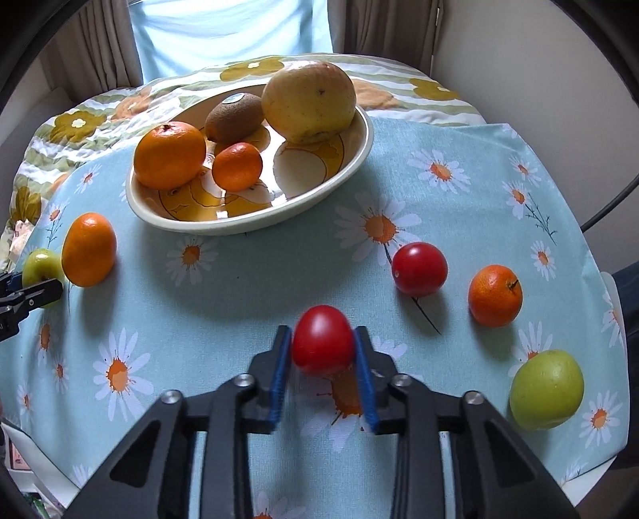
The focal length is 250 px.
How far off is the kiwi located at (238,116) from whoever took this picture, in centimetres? 16.7 cm
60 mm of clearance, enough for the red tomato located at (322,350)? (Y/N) Y
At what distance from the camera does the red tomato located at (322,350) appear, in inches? 4.0 in
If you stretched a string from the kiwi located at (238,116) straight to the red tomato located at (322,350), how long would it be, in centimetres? 18.9 cm
